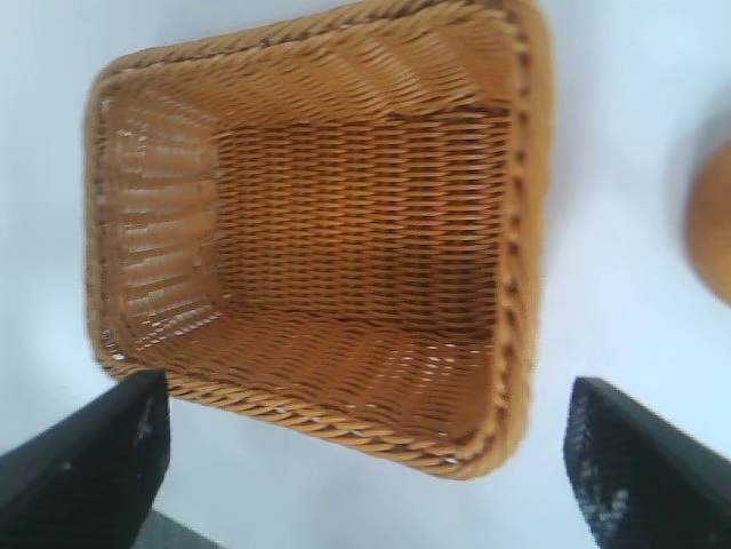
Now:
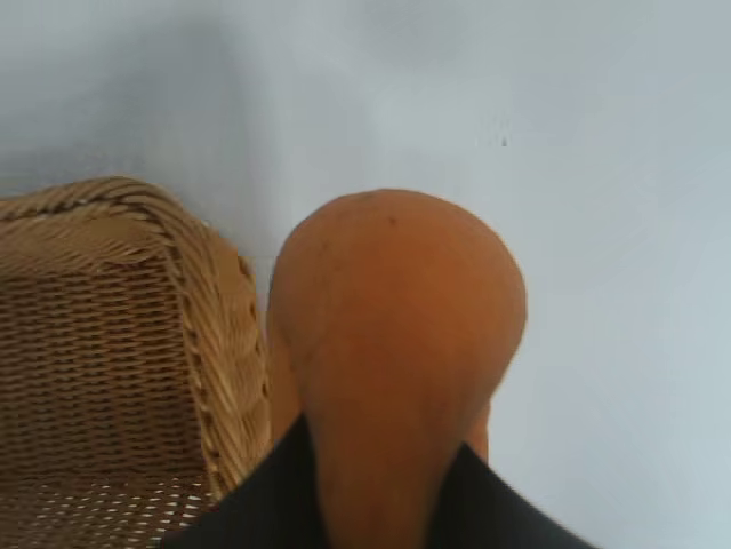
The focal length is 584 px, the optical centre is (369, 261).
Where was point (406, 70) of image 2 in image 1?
out of view
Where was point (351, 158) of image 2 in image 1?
out of view
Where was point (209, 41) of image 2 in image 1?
out of view
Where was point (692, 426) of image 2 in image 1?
out of view
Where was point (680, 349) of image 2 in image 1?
out of view
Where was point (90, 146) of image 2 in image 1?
out of view
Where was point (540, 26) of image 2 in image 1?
out of view
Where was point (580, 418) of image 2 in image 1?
out of view
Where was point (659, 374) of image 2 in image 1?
out of view
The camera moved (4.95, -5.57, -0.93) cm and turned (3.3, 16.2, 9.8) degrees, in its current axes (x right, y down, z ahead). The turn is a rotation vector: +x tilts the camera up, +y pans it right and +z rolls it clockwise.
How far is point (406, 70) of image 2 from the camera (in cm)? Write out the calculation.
Same point in image 1: out of view, so can't triangulate
Depth by eye ≈ 27.9 cm
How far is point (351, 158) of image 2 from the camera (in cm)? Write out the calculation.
Same point in image 1: out of view, so can't triangulate
Depth by eye ≈ 28.8 cm
